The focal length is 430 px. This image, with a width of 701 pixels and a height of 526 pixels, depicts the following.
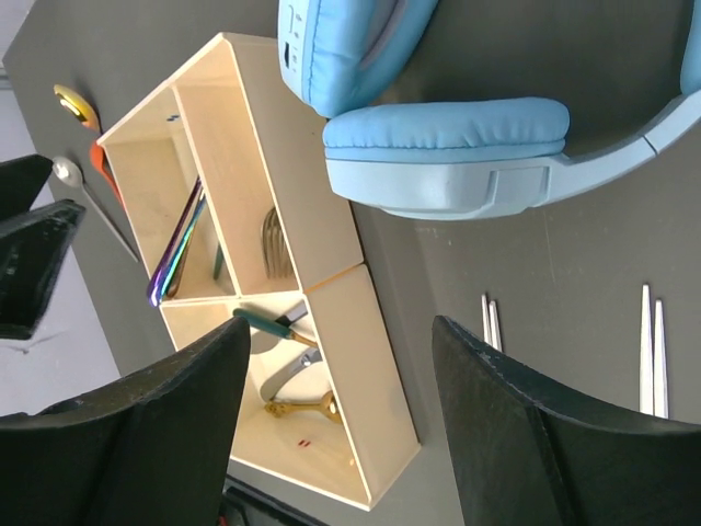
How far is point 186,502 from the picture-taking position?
0.09m

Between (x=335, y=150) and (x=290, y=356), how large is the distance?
26.5 centimetres

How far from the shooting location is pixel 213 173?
1.068ft

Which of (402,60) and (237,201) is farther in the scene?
(237,201)

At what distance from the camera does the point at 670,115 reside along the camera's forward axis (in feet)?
0.53

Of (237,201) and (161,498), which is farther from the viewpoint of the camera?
(237,201)

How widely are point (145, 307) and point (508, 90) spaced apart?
1.947 ft

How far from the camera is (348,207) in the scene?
12.74 inches

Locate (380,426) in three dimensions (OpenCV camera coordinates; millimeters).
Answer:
(23, 120, 322)

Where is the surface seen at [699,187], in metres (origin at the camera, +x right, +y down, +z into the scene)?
(0.160, -0.036, 0.195)

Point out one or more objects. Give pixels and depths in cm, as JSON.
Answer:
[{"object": "chopsticks", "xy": [489, 323], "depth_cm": 28.3}]

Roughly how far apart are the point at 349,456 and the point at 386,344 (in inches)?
4.20

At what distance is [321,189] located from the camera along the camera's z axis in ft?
1.00

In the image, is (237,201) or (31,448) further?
(237,201)

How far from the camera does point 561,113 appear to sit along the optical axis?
178mm

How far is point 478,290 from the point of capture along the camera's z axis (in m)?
0.28

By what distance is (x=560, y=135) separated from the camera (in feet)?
0.59
